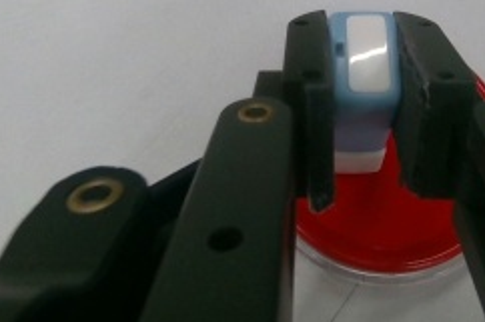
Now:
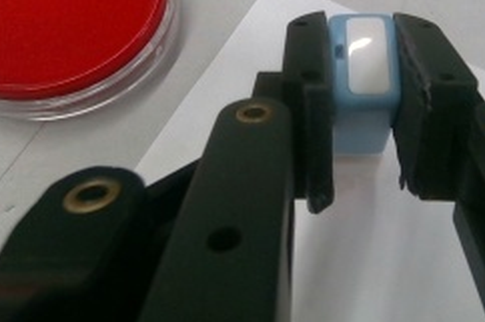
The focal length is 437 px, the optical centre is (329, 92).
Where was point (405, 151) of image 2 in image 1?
on the gripper
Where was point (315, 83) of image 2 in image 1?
on the gripper
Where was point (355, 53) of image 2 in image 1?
moved
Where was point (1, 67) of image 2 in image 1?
[336, 218]
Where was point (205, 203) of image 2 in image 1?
on the gripper
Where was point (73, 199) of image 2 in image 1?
on the gripper
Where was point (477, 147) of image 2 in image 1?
on the gripper
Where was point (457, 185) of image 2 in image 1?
on the gripper
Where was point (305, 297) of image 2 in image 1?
out of view
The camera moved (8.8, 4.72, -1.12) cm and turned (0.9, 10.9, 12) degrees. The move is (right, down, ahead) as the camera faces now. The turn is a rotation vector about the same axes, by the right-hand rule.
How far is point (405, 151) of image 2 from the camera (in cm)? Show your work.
Same point in image 1: it moves with the camera, so can't triangulate
Estimated depth ≈ 9.6 cm
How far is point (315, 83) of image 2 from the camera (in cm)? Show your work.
Same point in image 1: it moves with the camera, so can't triangulate
Estimated depth ≈ 8.7 cm
